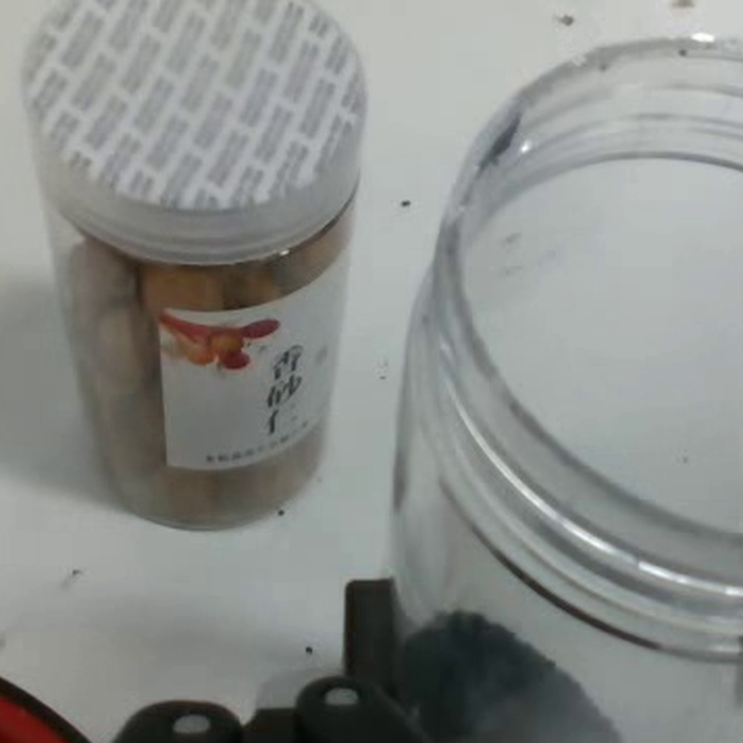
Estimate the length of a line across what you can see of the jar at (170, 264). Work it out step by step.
True span ≈ 6.0 cm
Edges: (55, 264), (346, 264)
Apparent span = 346 − 55 = 291 px
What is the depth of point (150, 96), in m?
0.235
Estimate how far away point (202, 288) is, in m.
0.239
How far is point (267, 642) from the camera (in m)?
0.309
